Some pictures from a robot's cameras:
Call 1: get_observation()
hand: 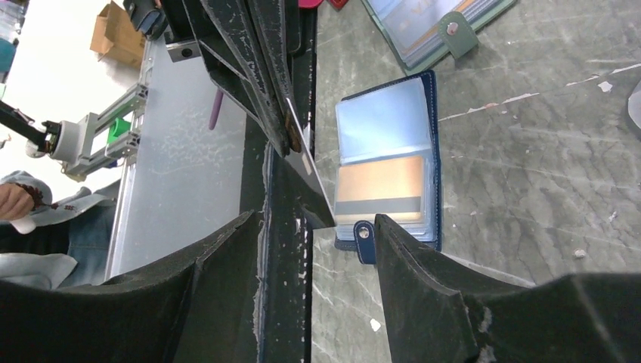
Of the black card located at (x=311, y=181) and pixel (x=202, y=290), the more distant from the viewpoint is the black card located at (x=311, y=181).
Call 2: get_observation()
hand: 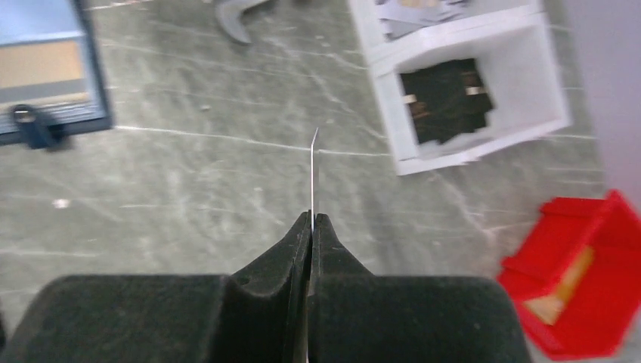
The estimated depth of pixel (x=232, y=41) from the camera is 34.0 centimetres.
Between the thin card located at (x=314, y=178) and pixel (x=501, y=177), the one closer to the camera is the thin card located at (x=314, y=178).
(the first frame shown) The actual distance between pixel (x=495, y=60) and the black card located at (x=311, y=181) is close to 20.2 centimetres.
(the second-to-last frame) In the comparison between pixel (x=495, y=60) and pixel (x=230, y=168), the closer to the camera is pixel (x=495, y=60).
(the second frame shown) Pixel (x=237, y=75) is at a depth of 34.2 centimetres.
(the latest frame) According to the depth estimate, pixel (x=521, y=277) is 37.7 centimetres from the camera.
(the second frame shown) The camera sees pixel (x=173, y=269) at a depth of 32.8 centimetres.
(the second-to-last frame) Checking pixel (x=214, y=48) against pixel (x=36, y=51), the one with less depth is pixel (x=214, y=48).
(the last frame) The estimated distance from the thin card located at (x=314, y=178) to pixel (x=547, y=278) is 27.1 centimetres.
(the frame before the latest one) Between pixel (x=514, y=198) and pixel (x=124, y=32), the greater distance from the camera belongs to pixel (x=124, y=32).
